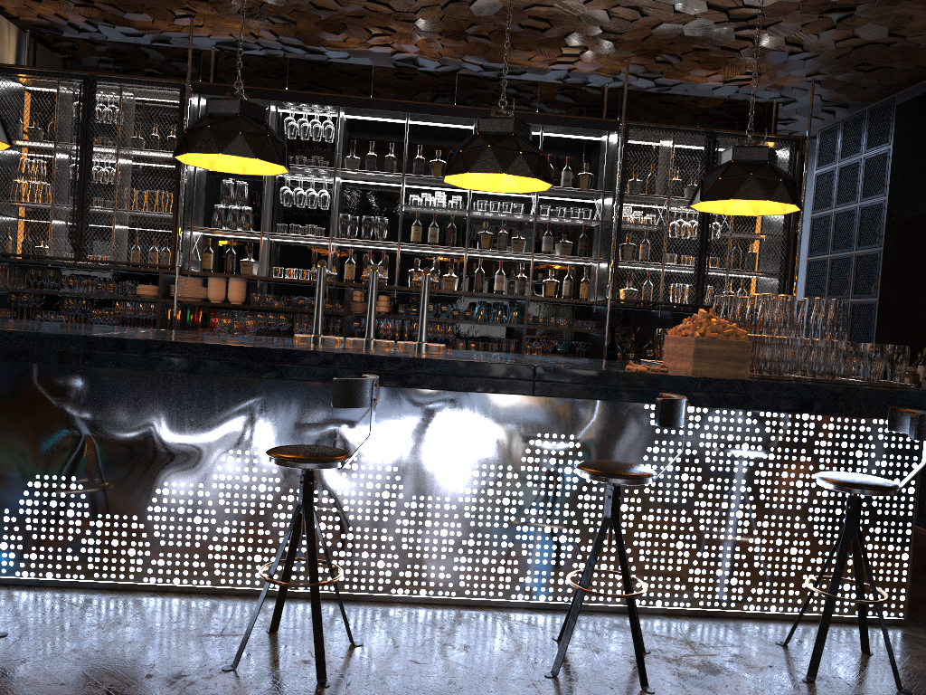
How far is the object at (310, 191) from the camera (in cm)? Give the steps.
Opposite edges: (312, 177), (312, 209)
Actual span ~ 26.8 cm
Span in the image = 209 - 177 = 32 px
Focal length ~ 800 px
Distance from the camera = focal length * actual span / span in the image = 800 * 26.8 / 32 = 670.0 cm
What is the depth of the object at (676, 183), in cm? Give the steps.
Opposite edges: (676, 169), (676, 197)
Actual span ~ 24.2 cm
Span in the image = 197 - 169 = 28 px
Distance from the camera = focal length * actual span / span in the image = 800 * 24.2 / 28 = 691.4 cm
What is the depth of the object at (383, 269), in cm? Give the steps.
Opposite edges: (385, 251), (383, 285)
Actual span ~ 28.9 cm
Span in the image = sqrt((385 - 383)**2 + (285 - 251)**2) = 34 px
Distance from the camera = focal length * actual span / span in the image = 800 * 28.9 / 34 = 680.0 cm
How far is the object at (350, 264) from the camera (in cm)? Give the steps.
Opposite edges: (351, 250), (349, 282)
Actual span ~ 27.3 cm
Span in the image = sqrt((351 - 349)**2 + (282 - 250)**2) = 32 px
Distance from the camera = focal length * actual span / span in the image = 800 * 27.3 / 32 = 682.5 cm
